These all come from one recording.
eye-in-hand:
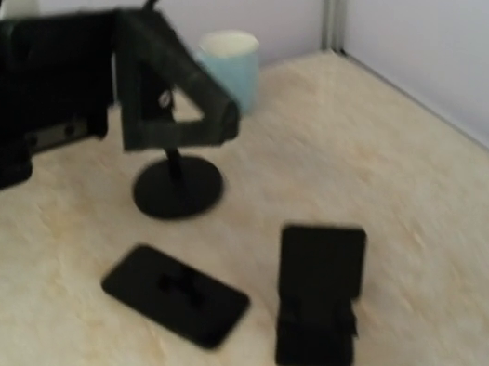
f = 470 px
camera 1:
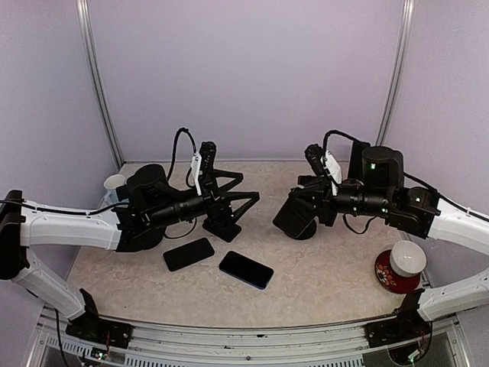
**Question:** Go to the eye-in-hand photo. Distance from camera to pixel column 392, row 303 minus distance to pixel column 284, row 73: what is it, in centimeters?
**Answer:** Roughly -38.1 cm.

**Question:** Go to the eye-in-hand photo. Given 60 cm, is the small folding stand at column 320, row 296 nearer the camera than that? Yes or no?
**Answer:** yes

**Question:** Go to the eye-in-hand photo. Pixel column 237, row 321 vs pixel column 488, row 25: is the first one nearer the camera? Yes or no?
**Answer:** yes

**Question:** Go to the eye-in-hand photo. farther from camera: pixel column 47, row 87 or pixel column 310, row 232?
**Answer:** I'd go with pixel column 310, row 232.

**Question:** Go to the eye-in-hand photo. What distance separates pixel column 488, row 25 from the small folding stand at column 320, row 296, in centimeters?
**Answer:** About 47.5 cm, straight-line.

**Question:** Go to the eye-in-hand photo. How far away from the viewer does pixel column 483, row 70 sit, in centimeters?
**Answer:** Its depth is about 63.7 cm.

